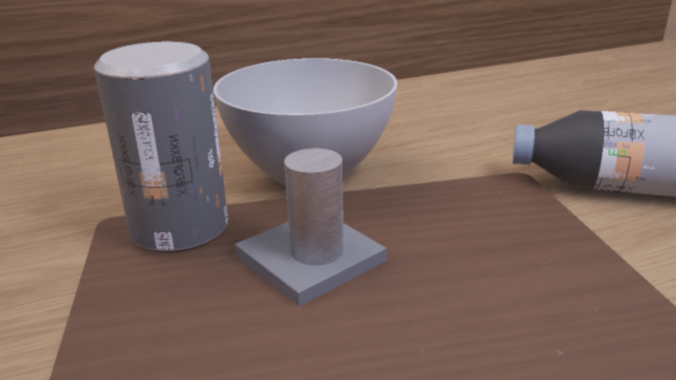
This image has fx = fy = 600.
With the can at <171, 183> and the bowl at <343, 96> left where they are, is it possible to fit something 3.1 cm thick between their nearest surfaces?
no
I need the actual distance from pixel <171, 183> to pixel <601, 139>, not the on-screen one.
about 29.1 cm
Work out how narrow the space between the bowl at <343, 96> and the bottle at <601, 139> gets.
about 9.3 cm
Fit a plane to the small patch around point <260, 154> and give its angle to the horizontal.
about 62 degrees
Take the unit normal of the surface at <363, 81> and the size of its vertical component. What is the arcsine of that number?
about 12 degrees
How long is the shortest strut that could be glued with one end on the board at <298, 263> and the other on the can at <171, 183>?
about 2.3 cm
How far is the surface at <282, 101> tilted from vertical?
about 25 degrees
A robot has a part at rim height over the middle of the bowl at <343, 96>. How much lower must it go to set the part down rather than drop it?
about 6.6 cm
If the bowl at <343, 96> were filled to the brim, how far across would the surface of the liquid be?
about 13.4 cm
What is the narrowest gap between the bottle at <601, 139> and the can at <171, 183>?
about 21.3 cm
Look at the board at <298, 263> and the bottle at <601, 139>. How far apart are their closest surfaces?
about 14.2 cm
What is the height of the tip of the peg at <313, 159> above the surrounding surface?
about 6.1 cm
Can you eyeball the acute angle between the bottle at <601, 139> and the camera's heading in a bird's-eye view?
about 75 degrees
